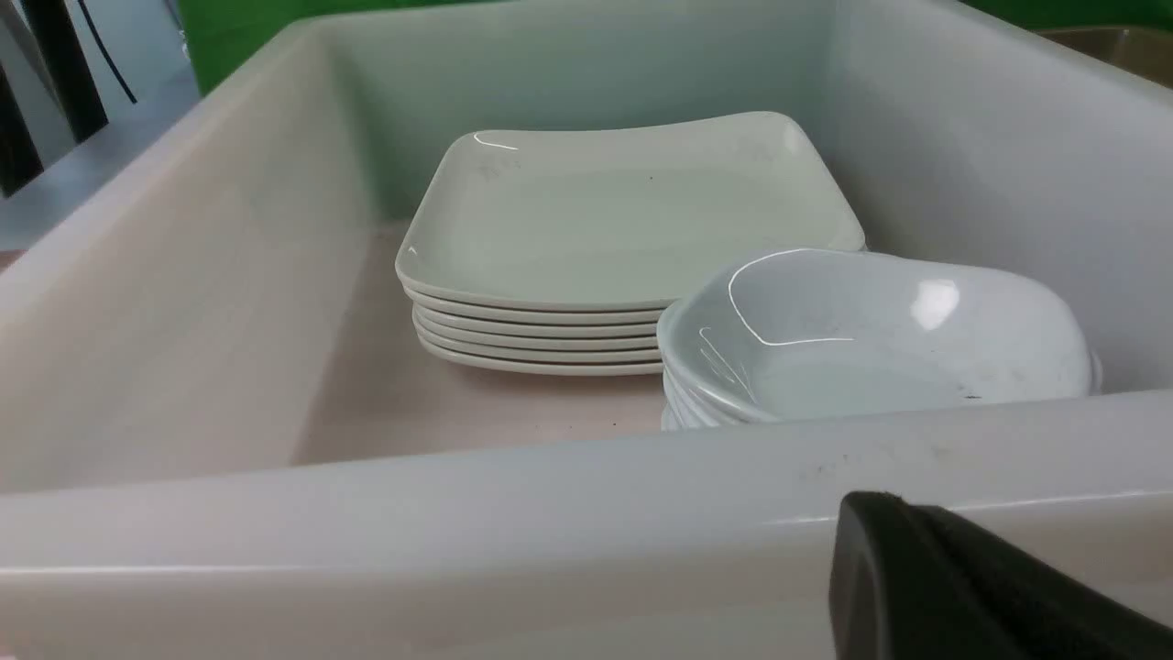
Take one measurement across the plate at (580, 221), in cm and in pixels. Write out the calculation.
Actual size ≈ 23.6 cm
Edge pixels: (408, 231), (845, 200)
Size in the image = √((845 - 408)² + (231 - 200)²) = 438 px
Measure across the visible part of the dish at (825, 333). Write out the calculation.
Actual size ≈ 13.1 cm
Edge pixels: (660, 346), (1071, 312)
Size in the image = √((1071 - 660)² + (346 - 312)²) = 412 px
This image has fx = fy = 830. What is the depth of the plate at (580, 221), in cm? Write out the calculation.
Distance from the camera = focal length × actual size / size in the image = 830 × 23.6 / 438 = 44.7 cm
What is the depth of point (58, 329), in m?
0.24
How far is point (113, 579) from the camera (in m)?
0.14
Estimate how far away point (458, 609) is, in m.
0.14
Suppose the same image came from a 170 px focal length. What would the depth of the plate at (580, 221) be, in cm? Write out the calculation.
Distance from the camera = focal length × actual size / size in the image = 170 × 23.6 / 438 = 9.2 cm
